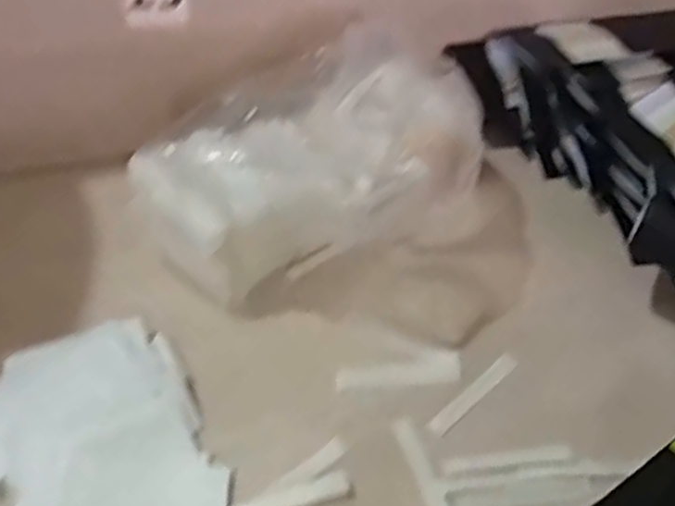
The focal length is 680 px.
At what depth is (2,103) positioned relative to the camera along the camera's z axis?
566mm

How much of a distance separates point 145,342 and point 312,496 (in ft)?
0.530

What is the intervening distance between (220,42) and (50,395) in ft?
1.045

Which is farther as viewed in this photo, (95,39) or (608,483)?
(95,39)

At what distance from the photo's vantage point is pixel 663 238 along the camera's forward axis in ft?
1.700

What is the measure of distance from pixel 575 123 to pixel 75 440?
0.499 meters

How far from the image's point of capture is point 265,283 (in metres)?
0.536

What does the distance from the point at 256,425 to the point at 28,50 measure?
0.351m

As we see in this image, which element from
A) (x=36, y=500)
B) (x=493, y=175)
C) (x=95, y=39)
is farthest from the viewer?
(x=493, y=175)

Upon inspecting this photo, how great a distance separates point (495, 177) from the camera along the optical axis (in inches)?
25.57

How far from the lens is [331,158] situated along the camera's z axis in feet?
1.763

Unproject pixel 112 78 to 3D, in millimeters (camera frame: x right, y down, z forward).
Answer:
(-188, -146, 575)

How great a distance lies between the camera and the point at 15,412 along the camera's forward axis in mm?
429

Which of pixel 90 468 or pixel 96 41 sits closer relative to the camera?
pixel 90 468

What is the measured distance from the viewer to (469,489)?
17.51 inches

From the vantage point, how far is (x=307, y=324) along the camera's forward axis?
533mm

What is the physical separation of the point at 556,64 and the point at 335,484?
443 mm

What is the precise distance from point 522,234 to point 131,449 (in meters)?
0.374

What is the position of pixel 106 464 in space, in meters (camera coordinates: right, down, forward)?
(-0.145, 0.133, 0.426)

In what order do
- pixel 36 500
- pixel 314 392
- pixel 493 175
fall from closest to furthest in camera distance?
pixel 36 500
pixel 314 392
pixel 493 175

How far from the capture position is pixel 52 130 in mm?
587

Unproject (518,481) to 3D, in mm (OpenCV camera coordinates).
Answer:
(119, 150, 445)

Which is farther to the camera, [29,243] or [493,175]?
[493,175]
